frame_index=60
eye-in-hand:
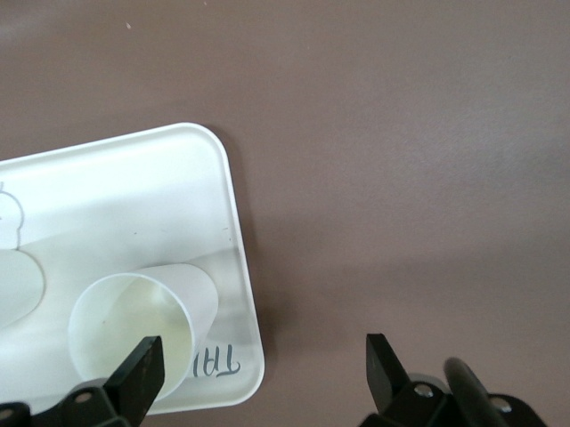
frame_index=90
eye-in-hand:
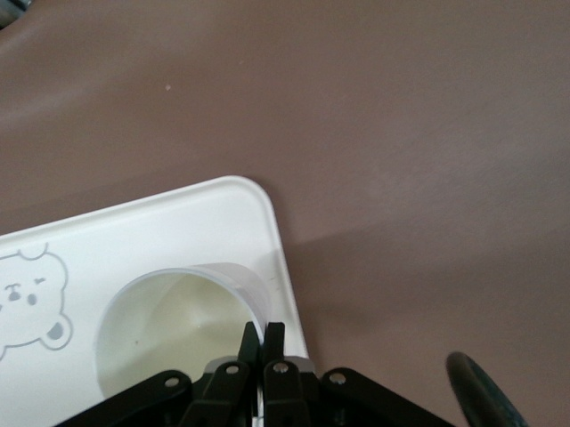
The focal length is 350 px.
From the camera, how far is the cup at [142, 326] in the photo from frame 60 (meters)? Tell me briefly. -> I'd say 0.283 m.
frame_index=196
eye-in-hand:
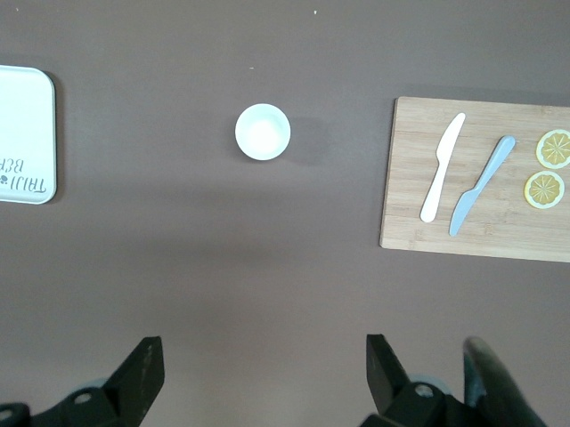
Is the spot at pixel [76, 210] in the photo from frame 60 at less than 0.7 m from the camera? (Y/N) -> Y
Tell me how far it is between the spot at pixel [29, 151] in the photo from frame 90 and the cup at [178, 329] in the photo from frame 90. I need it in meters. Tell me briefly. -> roughly 0.229 m
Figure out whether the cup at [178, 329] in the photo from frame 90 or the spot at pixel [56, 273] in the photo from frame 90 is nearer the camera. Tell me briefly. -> The cup at [178, 329] in the photo from frame 90, by the look of it.
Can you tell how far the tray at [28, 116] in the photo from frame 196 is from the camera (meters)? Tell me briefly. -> Estimated at 0.565 m.
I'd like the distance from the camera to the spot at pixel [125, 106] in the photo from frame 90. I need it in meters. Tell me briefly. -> 0.293 m, roughly.
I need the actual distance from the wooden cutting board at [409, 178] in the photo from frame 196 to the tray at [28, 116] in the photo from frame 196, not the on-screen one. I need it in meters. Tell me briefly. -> Close to 0.630 m.
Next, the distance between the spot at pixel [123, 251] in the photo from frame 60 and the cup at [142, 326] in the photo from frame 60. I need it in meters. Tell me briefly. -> I'd say 0.064 m.
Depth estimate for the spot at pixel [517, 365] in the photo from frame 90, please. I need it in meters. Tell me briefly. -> About 0.249 m.
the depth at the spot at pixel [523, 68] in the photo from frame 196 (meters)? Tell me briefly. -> Close to 0.521 m.
